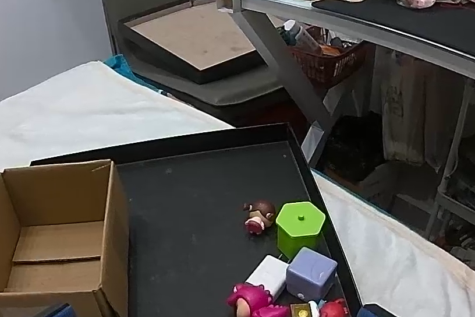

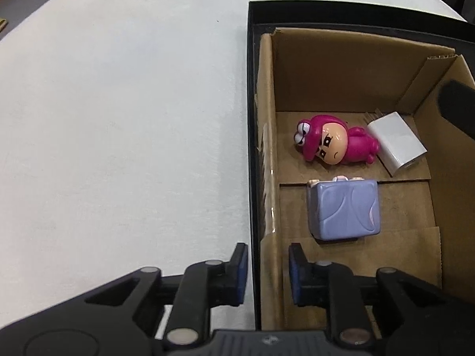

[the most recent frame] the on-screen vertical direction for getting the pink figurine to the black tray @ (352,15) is up
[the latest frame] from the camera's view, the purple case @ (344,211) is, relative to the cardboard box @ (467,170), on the left.
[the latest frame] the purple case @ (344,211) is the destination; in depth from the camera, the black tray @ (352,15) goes closer
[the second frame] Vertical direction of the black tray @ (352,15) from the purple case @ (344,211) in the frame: up
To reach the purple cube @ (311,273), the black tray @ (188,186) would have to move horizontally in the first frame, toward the right.
